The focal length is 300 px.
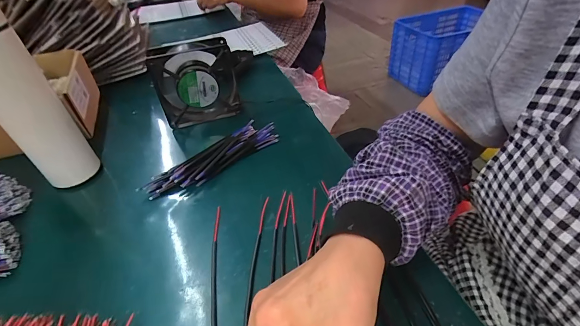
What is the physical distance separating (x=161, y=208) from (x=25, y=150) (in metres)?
0.176

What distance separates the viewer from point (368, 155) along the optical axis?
0.306 meters

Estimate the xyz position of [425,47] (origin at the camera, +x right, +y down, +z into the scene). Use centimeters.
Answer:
(77.0, -65.9, 173.1)

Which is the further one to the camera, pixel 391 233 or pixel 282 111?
pixel 282 111

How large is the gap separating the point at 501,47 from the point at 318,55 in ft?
3.098

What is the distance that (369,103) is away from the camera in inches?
73.54

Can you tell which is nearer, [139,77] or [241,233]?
[241,233]

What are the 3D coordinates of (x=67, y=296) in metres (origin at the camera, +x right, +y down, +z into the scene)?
(-0.217, 0.130, 0.298)

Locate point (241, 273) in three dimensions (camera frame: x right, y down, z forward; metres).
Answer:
(-0.047, 0.108, 0.299)

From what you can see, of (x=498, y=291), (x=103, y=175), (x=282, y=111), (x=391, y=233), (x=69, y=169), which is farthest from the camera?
(x=282, y=111)

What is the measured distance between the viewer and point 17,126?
1.135 feet

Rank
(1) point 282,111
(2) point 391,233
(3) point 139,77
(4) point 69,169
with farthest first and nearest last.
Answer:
(3) point 139,77 > (1) point 282,111 > (4) point 69,169 > (2) point 391,233

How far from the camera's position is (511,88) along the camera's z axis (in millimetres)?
223

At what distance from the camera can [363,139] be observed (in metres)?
0.707

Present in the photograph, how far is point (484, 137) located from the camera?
0.283 meters

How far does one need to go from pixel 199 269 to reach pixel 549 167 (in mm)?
295

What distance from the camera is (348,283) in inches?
7.79

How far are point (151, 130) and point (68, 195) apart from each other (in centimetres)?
16.0

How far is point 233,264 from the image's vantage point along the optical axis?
308 millimetres

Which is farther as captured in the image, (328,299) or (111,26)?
(111,26)

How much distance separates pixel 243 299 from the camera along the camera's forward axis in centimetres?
27.9

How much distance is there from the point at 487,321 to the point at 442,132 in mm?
190

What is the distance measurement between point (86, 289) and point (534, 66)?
16.87 inches
